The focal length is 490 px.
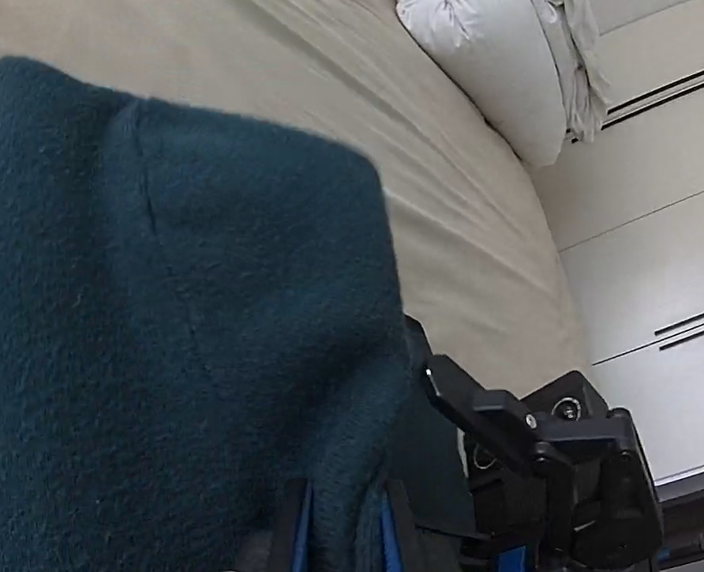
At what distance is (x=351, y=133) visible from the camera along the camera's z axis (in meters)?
0.446

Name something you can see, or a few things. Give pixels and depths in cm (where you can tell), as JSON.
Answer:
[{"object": "bundled white duvet", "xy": [499, 3], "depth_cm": 87.0}, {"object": "dark teal knitted sweater", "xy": [153, 326]}]

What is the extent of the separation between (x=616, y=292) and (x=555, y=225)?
40.2 centimetres

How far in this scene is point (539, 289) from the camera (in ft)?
2.641

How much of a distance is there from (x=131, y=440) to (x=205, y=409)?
0.021 m

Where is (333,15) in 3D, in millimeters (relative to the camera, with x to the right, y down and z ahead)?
(-23, -379, 598)

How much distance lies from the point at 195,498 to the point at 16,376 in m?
0.049

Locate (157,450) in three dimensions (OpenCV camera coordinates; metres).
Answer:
(-0.044, 0.036, 0.098)

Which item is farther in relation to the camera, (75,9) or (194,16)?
(194,16)

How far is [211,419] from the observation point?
0.359ft

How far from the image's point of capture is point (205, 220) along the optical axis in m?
0.131

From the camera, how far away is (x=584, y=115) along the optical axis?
3.879ft

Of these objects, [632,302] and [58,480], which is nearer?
[58,480]

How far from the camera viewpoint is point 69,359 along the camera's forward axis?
9.1cm

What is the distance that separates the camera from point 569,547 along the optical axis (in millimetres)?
177

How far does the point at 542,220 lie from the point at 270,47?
93.4cm

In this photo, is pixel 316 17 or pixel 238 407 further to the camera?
pixel 316 17

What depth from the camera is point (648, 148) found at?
174.9 cm
